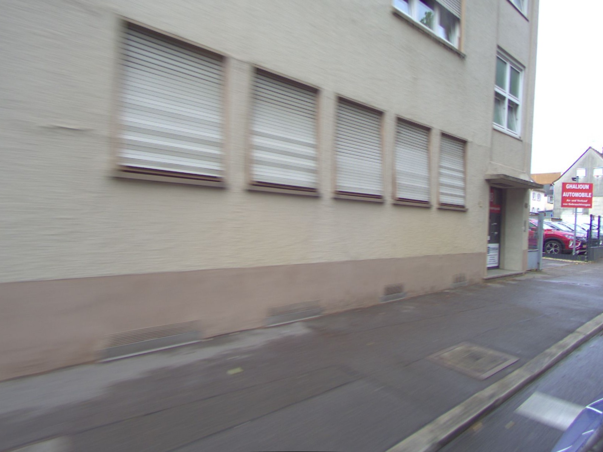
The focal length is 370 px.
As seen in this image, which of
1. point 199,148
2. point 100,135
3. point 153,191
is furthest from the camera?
point 199,148

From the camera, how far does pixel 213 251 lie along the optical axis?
4.20m

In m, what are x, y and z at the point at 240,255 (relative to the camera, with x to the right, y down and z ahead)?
(-0.72, 0.34, 4.43)

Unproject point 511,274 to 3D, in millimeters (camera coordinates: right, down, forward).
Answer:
(5383, 1202, 9671)

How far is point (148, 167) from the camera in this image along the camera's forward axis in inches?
144

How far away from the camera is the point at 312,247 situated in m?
5.17

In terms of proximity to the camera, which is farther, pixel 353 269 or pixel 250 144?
pixel 353 269

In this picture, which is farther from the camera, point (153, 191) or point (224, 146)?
point (224, 146)

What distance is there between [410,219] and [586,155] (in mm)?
65965

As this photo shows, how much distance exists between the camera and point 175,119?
12.7 ft

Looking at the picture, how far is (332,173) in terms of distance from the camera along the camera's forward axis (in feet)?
17.5

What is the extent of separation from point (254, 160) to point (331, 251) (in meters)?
1.78

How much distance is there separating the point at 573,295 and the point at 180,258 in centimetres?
747

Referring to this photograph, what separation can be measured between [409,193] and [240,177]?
341 cm

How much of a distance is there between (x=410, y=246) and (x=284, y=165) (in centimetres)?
309

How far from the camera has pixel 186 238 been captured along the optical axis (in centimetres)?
399

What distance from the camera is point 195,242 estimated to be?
4.04 meters

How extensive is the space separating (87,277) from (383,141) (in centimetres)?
465

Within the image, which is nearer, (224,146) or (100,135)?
(100,135)

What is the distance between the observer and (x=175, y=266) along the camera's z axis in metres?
3.94

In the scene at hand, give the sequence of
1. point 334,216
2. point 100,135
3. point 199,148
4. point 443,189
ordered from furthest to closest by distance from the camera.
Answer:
point 443,189, point 334,216, point 199,148, point 100,135

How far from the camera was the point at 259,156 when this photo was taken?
451 cm

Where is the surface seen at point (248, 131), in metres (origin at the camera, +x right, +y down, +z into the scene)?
(-0.62, -1.08, 4.42)
